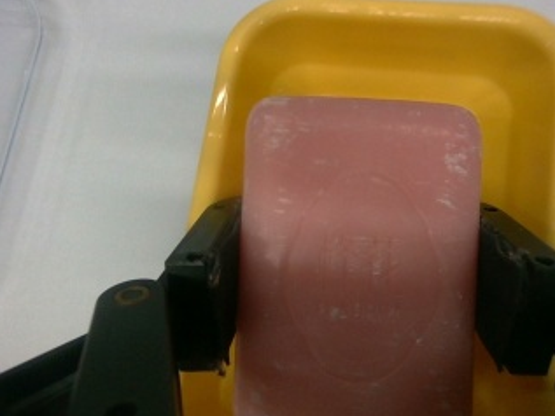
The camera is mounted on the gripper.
### Is a pink soap bar visible?
Yes

### Which sits further from the lens, point (139, 79) or point (473, 51)?
Point (139, 79) is more distant.

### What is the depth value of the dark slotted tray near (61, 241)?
I can't see the dark slotted tray here.

### Quick one: depth of point (470, 268)?
Close to 7.2 cm.

